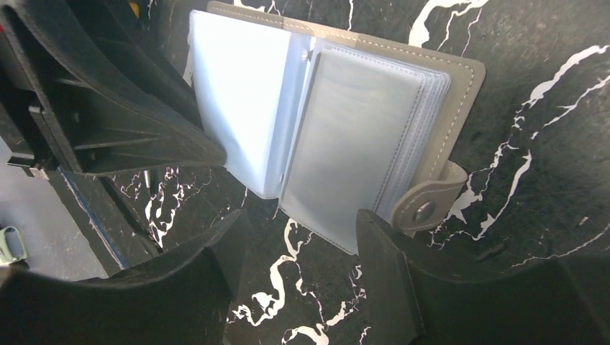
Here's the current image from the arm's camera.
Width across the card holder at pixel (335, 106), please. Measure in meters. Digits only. 0.144
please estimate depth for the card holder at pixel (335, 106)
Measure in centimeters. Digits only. 14.7
